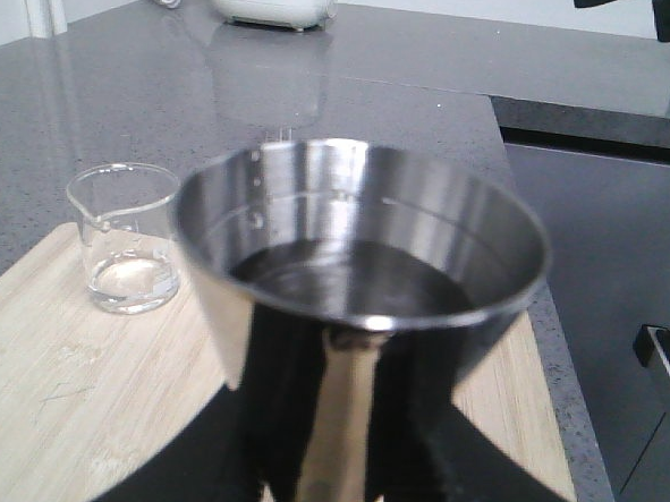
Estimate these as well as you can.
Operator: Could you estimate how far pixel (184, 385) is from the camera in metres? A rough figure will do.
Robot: about 0.24 m
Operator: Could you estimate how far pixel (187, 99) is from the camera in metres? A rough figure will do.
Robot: about 0.61 m
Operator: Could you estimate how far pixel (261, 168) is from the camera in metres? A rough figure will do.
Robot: about 0.10 m
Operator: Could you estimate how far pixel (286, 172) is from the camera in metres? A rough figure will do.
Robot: about 0.10 m
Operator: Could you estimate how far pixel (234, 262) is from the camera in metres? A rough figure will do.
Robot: about 0.10 m
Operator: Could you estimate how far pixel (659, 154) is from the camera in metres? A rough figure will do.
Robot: about 0.73 m
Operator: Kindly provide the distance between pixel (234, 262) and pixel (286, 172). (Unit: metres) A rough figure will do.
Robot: about 0.02 m
